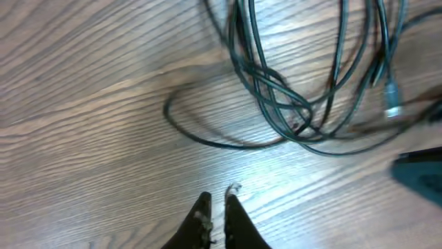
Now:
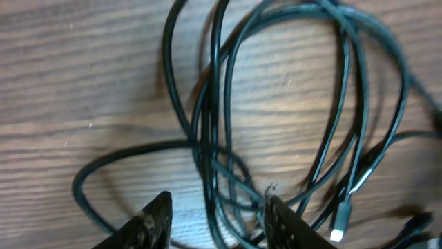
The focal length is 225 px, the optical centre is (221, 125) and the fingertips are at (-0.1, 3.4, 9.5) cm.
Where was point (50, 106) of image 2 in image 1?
[135, 65]
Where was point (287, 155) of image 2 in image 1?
[309, 64]
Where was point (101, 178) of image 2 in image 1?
[179, 106]
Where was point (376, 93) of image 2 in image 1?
out of view
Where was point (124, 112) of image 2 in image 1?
[181, 58]
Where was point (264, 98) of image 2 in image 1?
[278, 21]
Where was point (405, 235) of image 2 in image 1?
[430, 112]
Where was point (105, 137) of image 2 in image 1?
[173, 79]
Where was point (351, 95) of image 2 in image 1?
out of view
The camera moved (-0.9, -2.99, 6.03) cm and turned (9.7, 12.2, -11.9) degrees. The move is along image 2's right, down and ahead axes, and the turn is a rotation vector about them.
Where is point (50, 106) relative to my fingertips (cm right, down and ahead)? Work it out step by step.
Same point in image 1: (135, 65)
Lens distortion: small
With the camera's turn undone = (135, 65) rotated by (-9.7, -12.2, 11.9) degrees = (91, 78)
Parallax in x = 91 - 50 = 41 px
Pixels from centre = 91 - 221 = -130 px
Depth = (focal length * move right - pixels from centre * move ahead) / parallax = (225 * (-0.9) - (-130) * 6.03) / 41 = (-202.5 - (-783.9)) / 41 = 581.4 / 41 = 14.2 cm
Right of the camera = (x - centre x) * depth / focal length = (50 - 221) * 14.2 / 225 = -10.8 cm
Down from the camera = (y - centre y) * depth / focal length = (106 - 125) * 14.2 / 225 = -1.2 cm
Offset = (right, down, depth) - fingertips = (-10.8, -1.2, 14.2) - (-0.1, 3.4, 9.5) = (-10.7, -4.6, 4.7) cm
Between the fingers? no
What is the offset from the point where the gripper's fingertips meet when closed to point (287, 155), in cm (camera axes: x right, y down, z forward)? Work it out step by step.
Same point in image 1: (309, 64)
Lens distortion: small
With the camera's turn undone = (309, 64) rotated by (-9.7, -12.2, 11.9) degrees = (262, 119)
Parallax in y = 119 - 155 = -36 px
Pixels from centre = 119 - 125 = -6 px
Depth = (focal length * move down - pixels from centre * move ahead) / parallax = (225 * (-2.99) - (-6) * 6.03) / (-36) = (-672.75 - (-36.18)) / (-36) = -636.57 / (-36) = 17.7 cm
Right of the camera = (x - centre x) * depth / focal length = (287 - 221) * 17.7 / 225 = 5.2 cm
Down from the camera = (y - centre y) * depth / focal length = (155 - 125) * 17.7 / 225 = 2.4 cm
Offset = (right, down, depth) - fingertips = (5.2, 2.4, 17.7) - (-0.1, 3.4, 9.5) = (5.3, -1.0, 8.2) cm
Between the fingers? no
